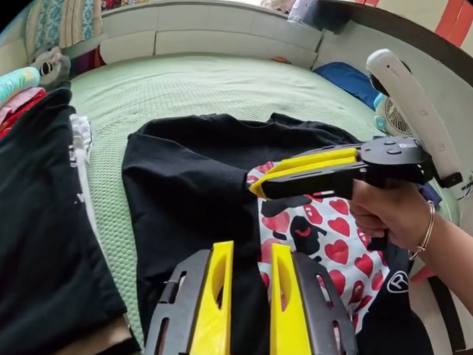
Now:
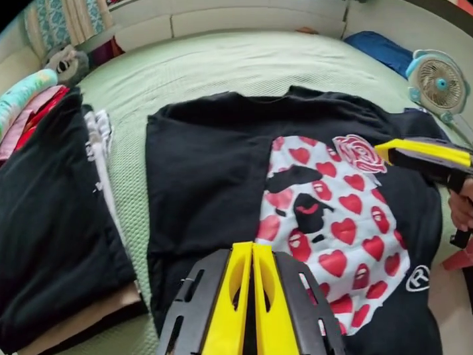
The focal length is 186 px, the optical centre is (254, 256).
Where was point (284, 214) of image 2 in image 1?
[283, 237]
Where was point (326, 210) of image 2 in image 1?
[319, 233]
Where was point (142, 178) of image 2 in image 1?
[125, 195]
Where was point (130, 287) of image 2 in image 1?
[119, 321]
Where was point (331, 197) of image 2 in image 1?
[322, 221]
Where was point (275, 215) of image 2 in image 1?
[274, 239]
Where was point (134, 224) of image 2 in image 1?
[117, 246]
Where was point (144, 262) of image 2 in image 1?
[131, 291]
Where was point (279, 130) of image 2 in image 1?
[267, 155]
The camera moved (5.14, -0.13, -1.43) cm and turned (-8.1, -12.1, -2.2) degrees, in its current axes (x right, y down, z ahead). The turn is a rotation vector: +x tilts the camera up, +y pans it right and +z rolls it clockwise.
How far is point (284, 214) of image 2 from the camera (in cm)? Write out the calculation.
Match in image 1: (283, 237)
Lens distortion: small
Corrected for the turn = (283, 237) rotated by (8.1, 12.1, 2.2) degrees = (328, 210)
Shift in x = 328 - 284 = 44 px
Pixels from centre = 328 - 254 = 74 px
Depth = (focal length × move right - pixels from centre × move ahead) / shift = (186 × 5.14 - 74 × (-1.43)) / 44 = (956.04 - (-105.82)) / 44 = 1061.86 / 44 = 24.1 cm
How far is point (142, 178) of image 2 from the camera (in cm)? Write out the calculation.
Match in image 1: (125, 195)
Lens distortion: too large to triangulate
Depth ≈ 26.0 cm
